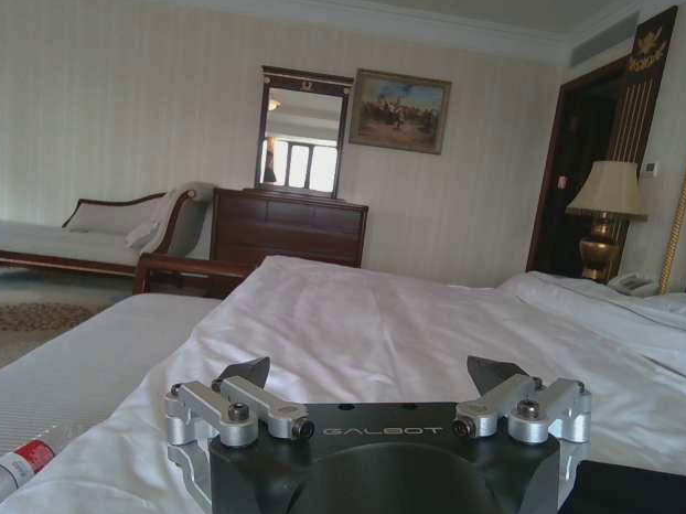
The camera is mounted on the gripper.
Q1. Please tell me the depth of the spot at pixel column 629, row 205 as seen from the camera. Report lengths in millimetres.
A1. It's 2426 mm away.

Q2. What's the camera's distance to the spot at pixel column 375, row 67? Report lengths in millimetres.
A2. Roughly 3648 mm.

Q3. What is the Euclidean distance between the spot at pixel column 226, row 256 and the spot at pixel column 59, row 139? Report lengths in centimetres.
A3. Estimated: 174.1 cm.

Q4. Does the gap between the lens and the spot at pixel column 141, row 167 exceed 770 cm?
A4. Nope

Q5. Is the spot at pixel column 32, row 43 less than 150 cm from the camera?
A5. Nope

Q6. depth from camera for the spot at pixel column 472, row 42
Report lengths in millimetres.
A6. Close to 3662 mm.

